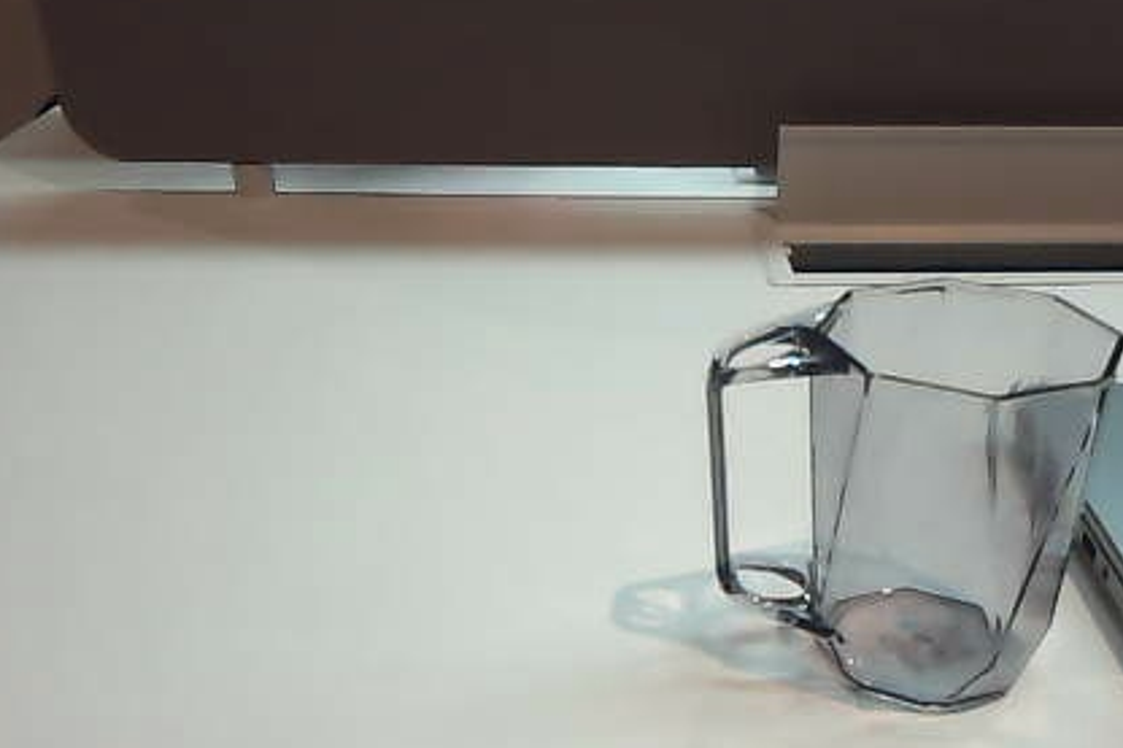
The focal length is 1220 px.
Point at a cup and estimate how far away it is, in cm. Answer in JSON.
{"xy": [956, 392], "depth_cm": 29.1}
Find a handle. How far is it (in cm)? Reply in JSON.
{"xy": [811, 355], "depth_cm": 31.5}
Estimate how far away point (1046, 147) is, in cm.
71.8
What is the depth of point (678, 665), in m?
0.366
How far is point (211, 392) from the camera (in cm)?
52.1
